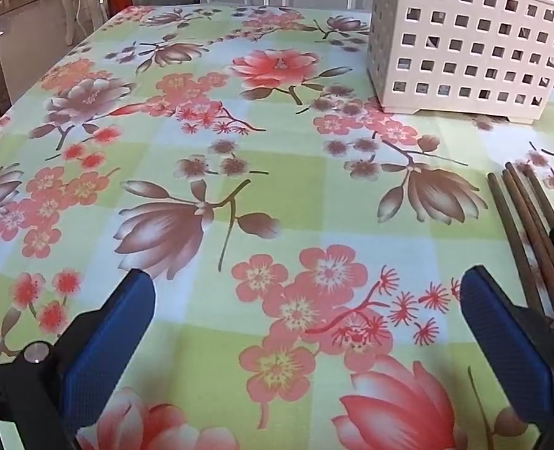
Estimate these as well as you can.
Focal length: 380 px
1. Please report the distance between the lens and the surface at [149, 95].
10.9 inches.
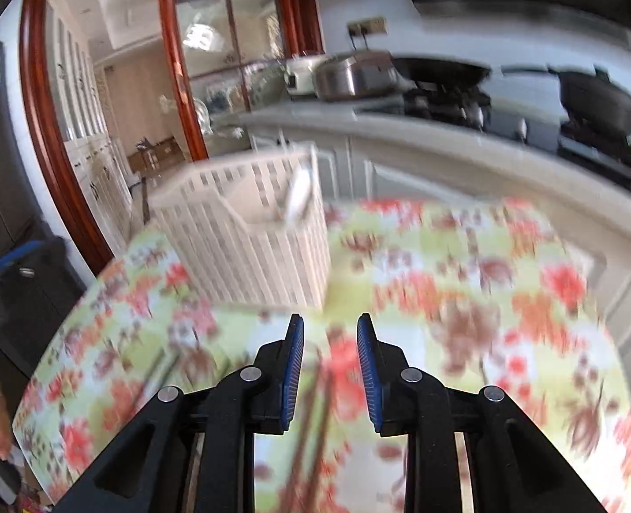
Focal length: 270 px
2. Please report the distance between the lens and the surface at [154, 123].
176.7 inches.
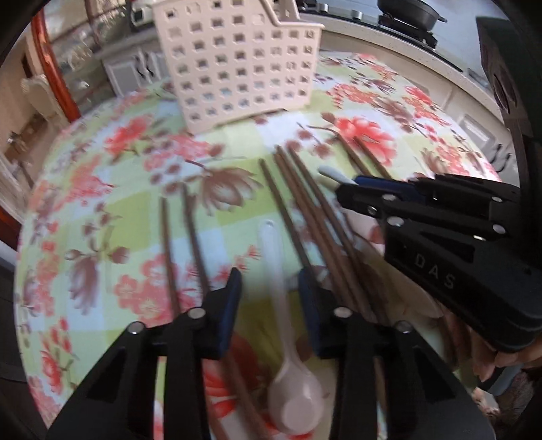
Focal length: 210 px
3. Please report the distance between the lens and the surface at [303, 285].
4.1 inches.
